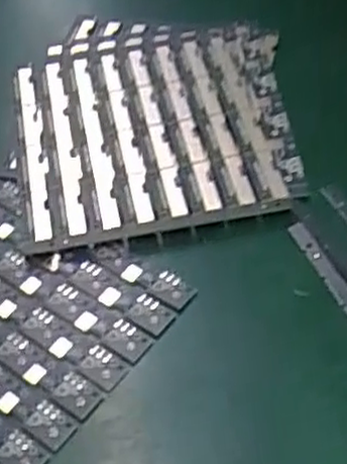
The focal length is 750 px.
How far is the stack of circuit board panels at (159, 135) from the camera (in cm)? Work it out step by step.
Edge pixels: (18, 168), (304, 168)
True span ~ 11.6 cm
Span in the image = 304 - 18 = 286 px
Distance from the camera = focal length * true span / span in the image = 750 * 11.6 / 286 = 30.4 cm
